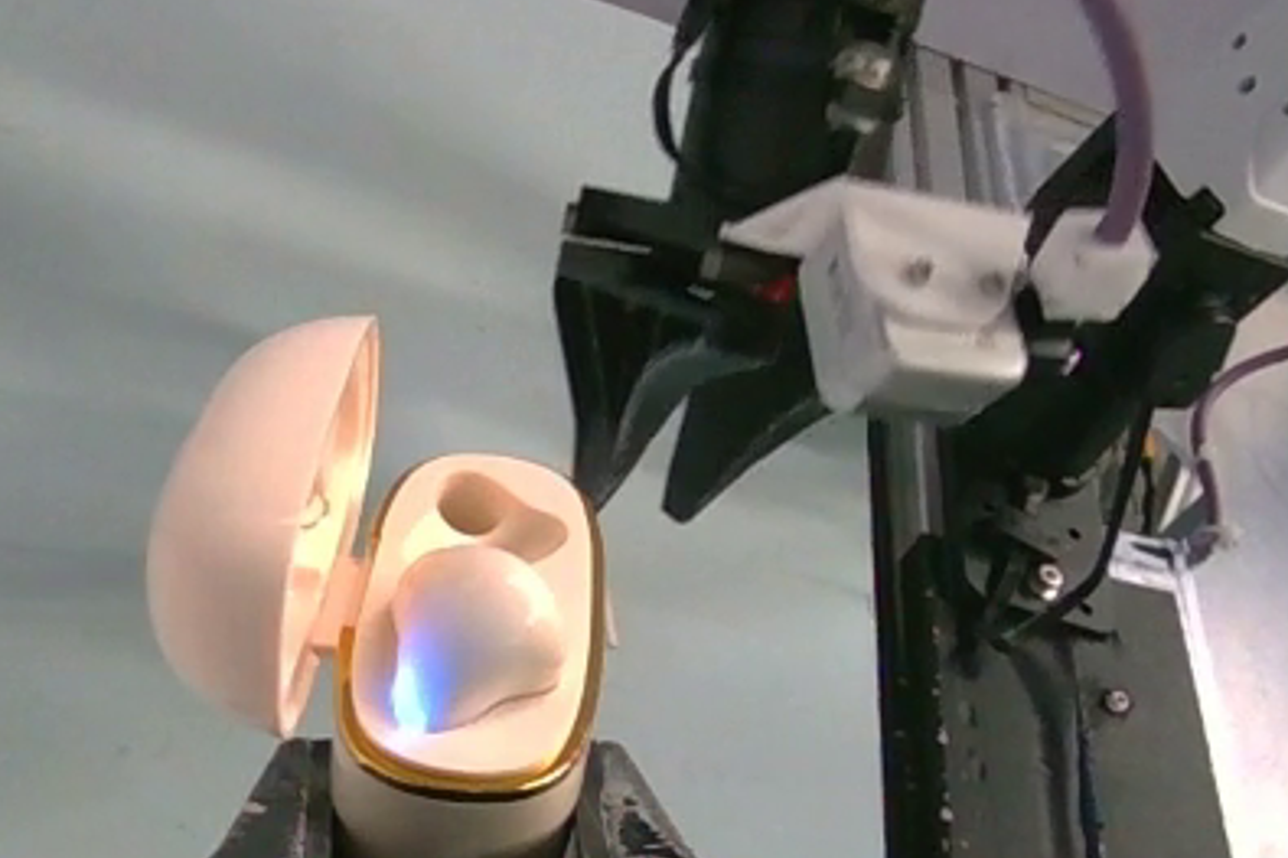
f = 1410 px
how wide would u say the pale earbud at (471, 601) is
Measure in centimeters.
1.3 centimeters

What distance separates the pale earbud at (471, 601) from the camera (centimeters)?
11.3 centimeters

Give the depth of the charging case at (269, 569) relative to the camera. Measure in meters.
0.116 meters

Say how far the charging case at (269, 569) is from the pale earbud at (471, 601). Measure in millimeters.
17 millimeters

